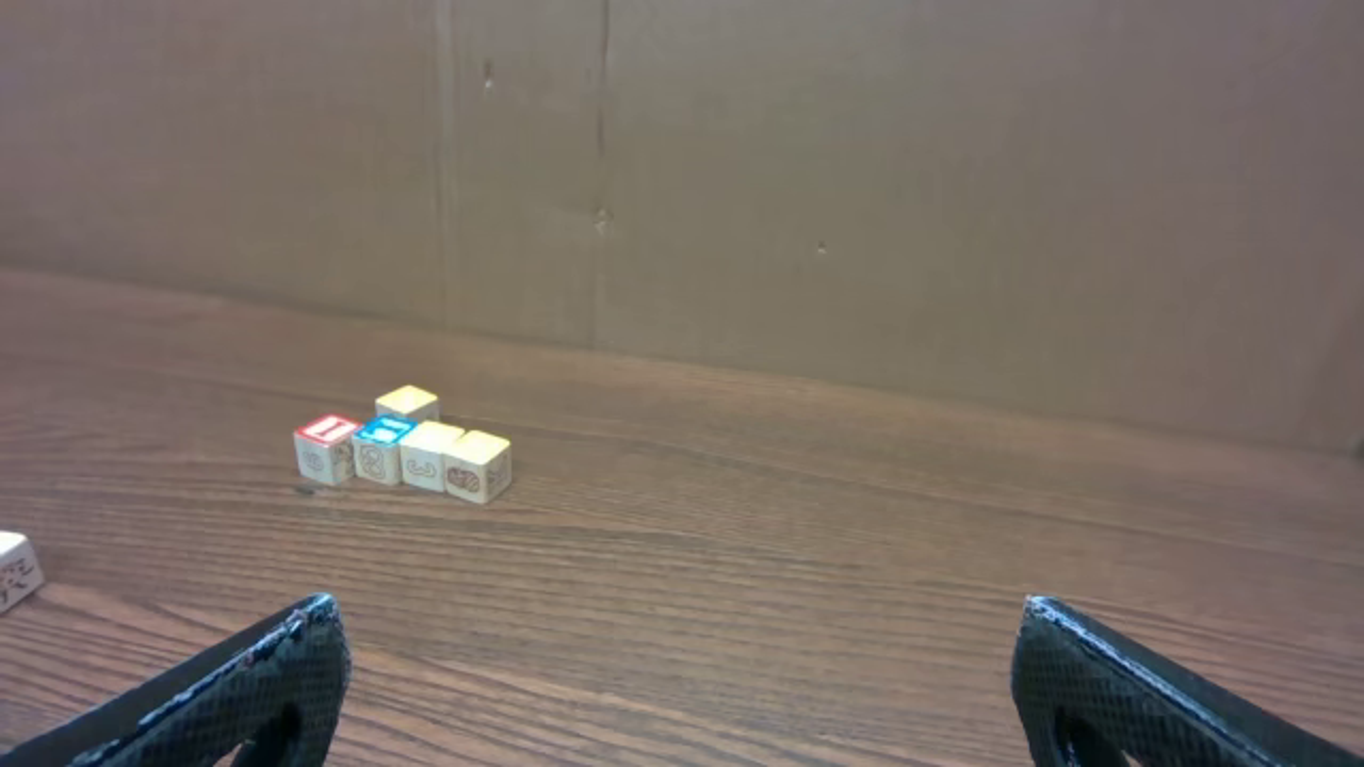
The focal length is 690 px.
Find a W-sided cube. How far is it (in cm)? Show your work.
Location: (325, 448)
Edges: (327, 416), (327, 482)
Apparent span = 482 − 416 = 66 px
True span ≈ 4.1 cm
Depth = focal length × true span / apparent span = 690 × 4.1 / 66 = 42.9 cm
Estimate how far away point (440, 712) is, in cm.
29.0
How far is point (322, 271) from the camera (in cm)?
67.2
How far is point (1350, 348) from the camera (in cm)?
53.9
